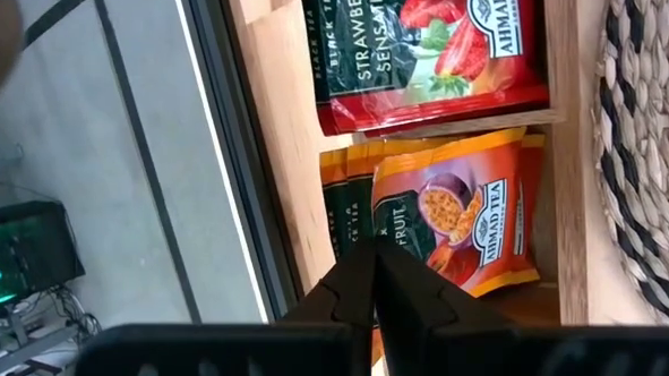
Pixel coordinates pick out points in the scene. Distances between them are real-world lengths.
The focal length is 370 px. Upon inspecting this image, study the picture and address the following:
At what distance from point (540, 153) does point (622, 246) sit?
2.44 inches

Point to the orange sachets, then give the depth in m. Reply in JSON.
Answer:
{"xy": [345, 228], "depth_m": 0.133}

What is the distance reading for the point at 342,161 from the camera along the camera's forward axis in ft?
0.419

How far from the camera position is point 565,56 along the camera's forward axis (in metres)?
0.113

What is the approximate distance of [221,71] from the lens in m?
0.227

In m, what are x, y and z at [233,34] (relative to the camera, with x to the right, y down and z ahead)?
(-0.063, -0.096, 0.230)

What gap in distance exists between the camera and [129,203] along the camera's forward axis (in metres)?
1.778

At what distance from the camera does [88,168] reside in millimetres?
1870

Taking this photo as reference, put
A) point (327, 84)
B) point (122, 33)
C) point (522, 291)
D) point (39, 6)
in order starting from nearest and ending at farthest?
point (327, 84) → point (522, 291) → point (122, 33) → point (39, 6)

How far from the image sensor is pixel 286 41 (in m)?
0.215

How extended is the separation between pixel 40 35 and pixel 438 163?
2.352 metres

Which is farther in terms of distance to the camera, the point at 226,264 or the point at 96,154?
the point at 96,154

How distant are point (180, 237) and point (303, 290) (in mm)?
1556

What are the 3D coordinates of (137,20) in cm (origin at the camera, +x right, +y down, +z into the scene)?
(-77.4, -65.6, 144.8)

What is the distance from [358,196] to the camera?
128 mm

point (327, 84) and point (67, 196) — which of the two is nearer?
point (327, 84)

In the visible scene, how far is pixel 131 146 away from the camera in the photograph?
5.456ft

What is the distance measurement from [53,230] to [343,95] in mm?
2474
